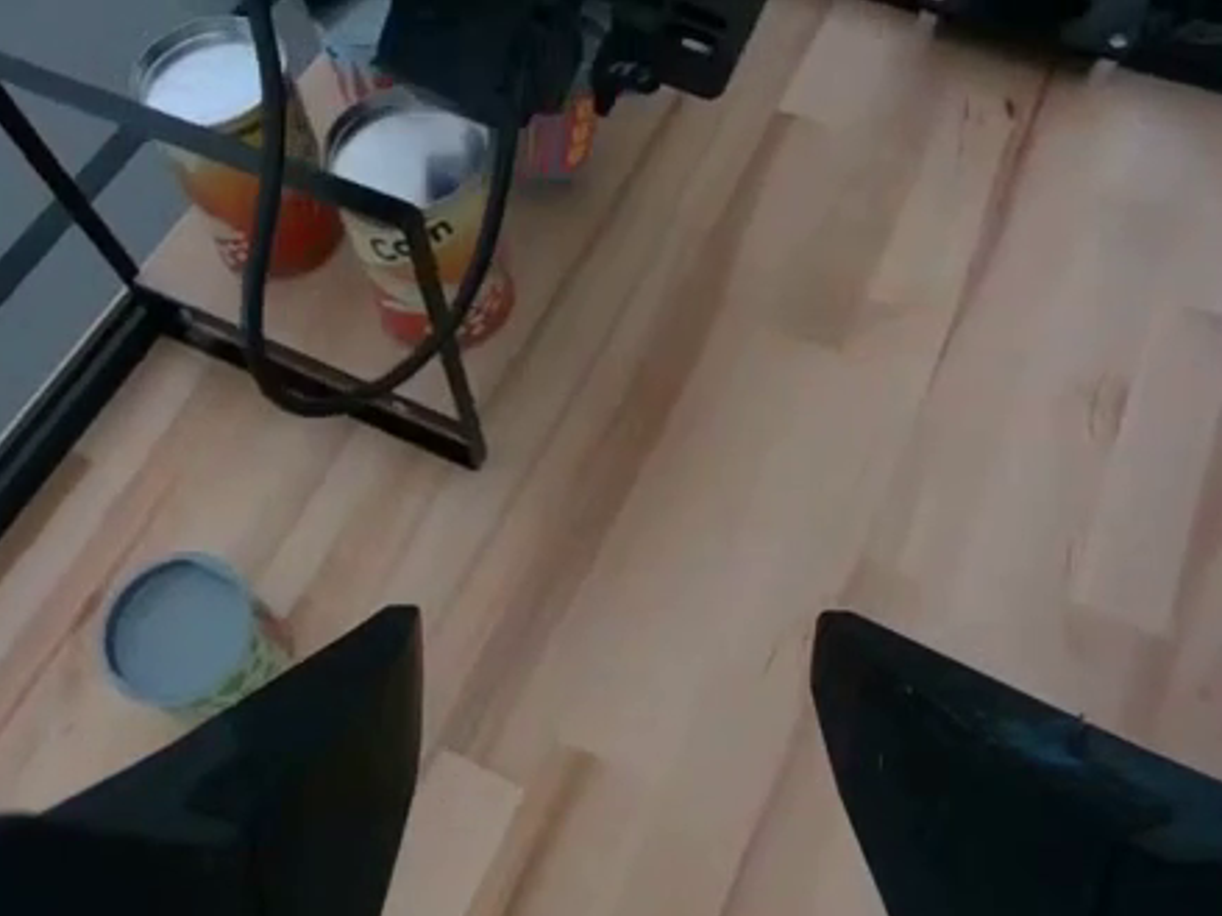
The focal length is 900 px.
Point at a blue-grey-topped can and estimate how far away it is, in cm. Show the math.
Location: (193, 633)
Opposite edges: (121, 688), (250, 591)
Size in pixels = sqrt((250 - 121)**2 + (688 - 591)**2) = 161 px
Real size ~ 6.3 cm
Depth = focal length * real size / size in pixels = 900 * 6.3 / 161 = 35.2 cm
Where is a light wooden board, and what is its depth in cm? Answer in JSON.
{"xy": [958, 366], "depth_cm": 46.8}
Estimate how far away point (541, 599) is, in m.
0.427
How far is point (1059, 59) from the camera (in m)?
0.558
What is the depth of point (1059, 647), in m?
0.404
